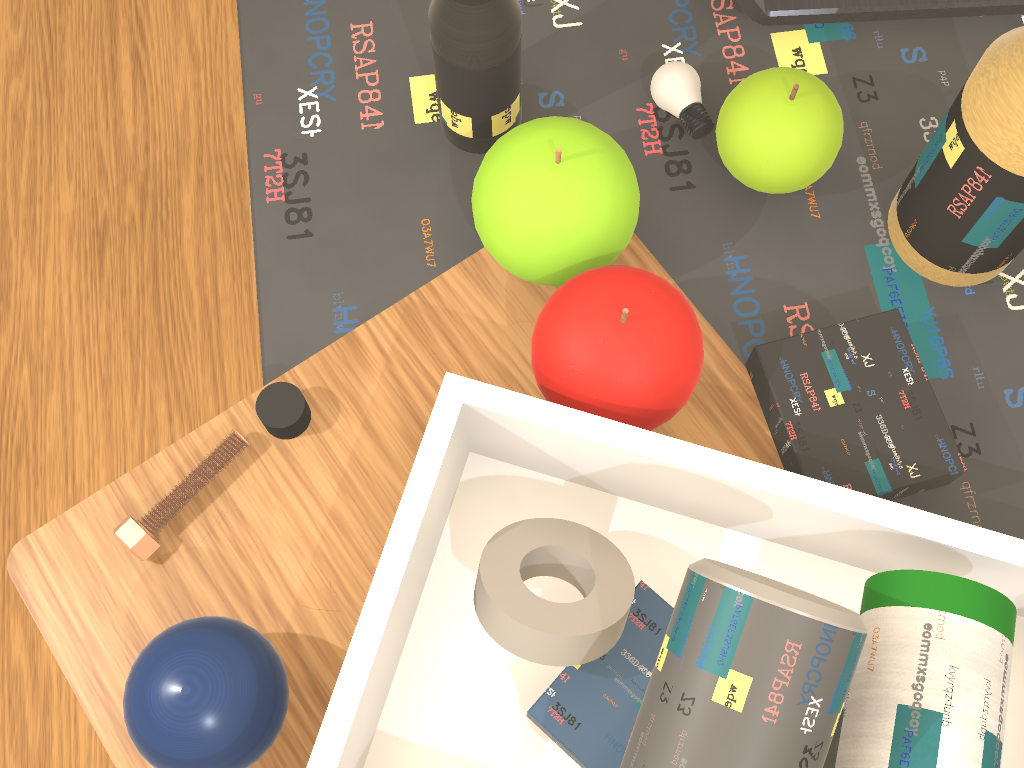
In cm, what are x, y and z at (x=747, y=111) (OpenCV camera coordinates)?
(11.3, -13.1, 55.4)

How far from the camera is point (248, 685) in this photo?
45.6 cm

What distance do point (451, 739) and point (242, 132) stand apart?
38.16 inches

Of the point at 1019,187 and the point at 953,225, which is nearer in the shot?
the point at 1019,187

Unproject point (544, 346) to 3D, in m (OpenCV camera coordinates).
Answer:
(0.014, -0.017, 0.508)

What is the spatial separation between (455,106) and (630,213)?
0.353ft

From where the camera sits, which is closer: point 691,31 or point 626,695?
point 626,695

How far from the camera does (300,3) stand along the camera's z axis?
639 mm

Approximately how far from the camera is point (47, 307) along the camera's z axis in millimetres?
1243

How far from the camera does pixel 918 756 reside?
40.2 centimetres

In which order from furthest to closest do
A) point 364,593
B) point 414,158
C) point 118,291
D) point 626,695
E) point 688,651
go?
point 118,291, point 414,158, point 364,593, point 626,695, point 688,651

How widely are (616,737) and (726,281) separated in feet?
0.764

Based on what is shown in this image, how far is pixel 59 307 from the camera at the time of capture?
1243 mm

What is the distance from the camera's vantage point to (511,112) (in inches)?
22.94

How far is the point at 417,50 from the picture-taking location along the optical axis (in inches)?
24.73

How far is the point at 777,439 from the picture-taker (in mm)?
543

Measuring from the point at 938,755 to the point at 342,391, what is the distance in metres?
0.308

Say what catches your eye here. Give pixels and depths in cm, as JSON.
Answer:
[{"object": "box", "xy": [855, 408], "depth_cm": 52.8}, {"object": "bulb", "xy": [682, 97], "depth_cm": 59.2}]
